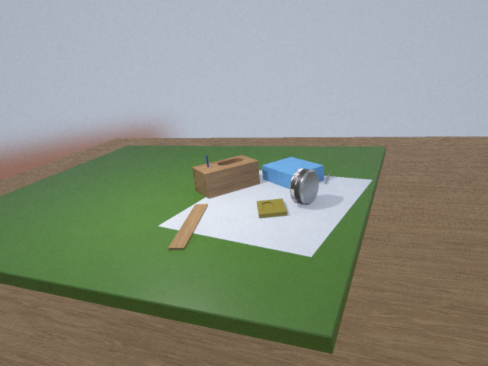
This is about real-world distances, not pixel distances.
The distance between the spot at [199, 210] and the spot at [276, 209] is 191 millimeters.
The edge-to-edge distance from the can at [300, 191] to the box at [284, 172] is 56 millimeters.
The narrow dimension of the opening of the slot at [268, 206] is 26 millimeters.
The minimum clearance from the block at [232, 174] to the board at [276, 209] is 125 millimeters.
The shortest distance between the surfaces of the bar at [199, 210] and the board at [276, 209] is 126 millimeters.
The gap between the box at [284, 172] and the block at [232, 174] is 26 millimeters.
